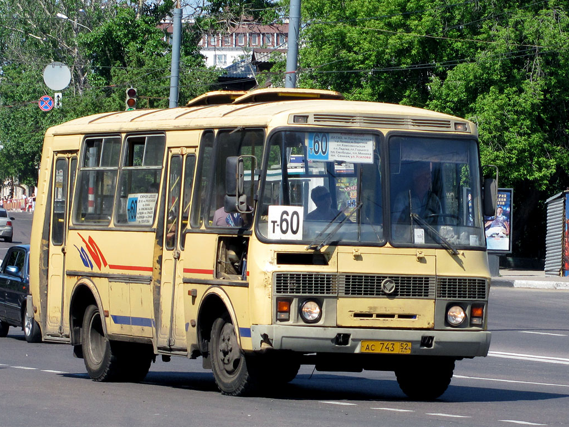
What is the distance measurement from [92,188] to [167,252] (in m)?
1.85

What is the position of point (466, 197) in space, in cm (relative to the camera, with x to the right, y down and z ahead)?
(163, -14, 998)

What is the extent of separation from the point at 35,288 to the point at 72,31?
5394cm

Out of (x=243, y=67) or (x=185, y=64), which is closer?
(x=185, y=64)

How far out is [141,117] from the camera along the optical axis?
11804 mm

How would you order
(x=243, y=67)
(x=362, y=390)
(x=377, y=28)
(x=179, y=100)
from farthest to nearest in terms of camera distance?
1. (x=243, y=67)
2. (x=179, y=100)
3. (x=377, y=28)
4. (x=362, y=390)

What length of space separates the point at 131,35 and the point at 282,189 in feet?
154

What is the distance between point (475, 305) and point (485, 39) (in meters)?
29.0

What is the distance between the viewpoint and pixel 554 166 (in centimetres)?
3678

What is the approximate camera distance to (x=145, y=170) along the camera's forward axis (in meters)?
11.4

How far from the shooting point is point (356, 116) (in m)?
9.77

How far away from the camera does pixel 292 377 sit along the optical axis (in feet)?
36.9

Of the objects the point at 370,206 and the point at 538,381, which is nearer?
the point at 370,206

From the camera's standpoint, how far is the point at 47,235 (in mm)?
12890

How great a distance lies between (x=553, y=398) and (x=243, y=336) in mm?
3239

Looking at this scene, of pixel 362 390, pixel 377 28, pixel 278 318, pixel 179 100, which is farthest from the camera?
pixel 179 100

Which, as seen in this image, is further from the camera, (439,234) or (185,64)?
(185,64)

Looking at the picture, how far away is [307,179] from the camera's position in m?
9.49

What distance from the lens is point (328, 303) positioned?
932cm

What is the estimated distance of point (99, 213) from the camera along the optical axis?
11953 mm

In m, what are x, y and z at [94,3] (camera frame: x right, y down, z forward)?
(-10.55, -11.64, 61.75)

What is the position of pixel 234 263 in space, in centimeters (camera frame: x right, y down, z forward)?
(-44, 45, 989)

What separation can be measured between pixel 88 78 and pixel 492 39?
26.9m
